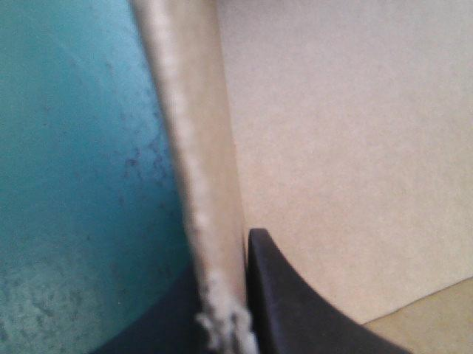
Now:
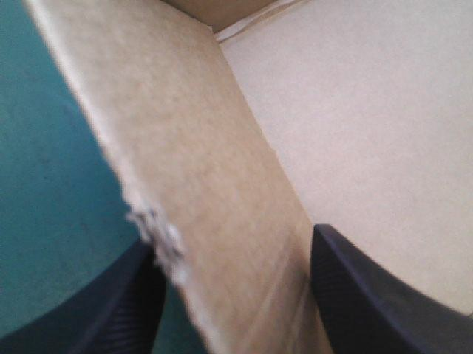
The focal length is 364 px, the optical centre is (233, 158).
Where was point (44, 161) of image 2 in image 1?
[44, 107]
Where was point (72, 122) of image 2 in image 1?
[76, 74]
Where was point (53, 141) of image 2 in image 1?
[56, 90]
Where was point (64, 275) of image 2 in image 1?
[50, 218]
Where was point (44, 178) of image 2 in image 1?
[42, 123]
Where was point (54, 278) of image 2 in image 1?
[39, 219]
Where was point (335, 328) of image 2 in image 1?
on the gripper
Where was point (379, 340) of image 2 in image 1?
on the gripper
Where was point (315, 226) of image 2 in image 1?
on the gripper
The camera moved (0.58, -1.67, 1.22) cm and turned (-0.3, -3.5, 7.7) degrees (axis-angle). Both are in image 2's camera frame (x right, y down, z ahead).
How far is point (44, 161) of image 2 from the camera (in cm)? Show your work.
In image 1: (44, 107)
Lens distortion: small
Corrected for the turn = (44, 107) rotated by (0.3, 3.5, -7.7) degrees = (66, 130)
Parallax in y = 130 - 161 = -31 px
Pixels from centre = 130 - 158 = -28 px
Depth = (focal length · move down - pixels from centre · move ahead) / parallax = (364 · (-1.67) - (-28) · 1.22) / (-31) = (-607.88 - (-34.16)) / (-31) = -573.72 / (-31) = 18.5 cm
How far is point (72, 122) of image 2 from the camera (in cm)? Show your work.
In image 1: (76, 74)
Lens distortion: small
Corrected for the turn = (76, 74) rotated by (0.3, 3.5, -7.7) degrees = (92, 94)
Parallax in y = 94 - 122 = -28 px
Pixels from centre = 94 - 158 = -64 px
Depth = (focal length · move down - pixels from centre · move ahead) / parallax = (364 · (-1.67) - (-64) · 1.22) / (-28) = (-607.88 - (-78.08)) / (-28) = -529.8 / (-28) = 18.9 cm
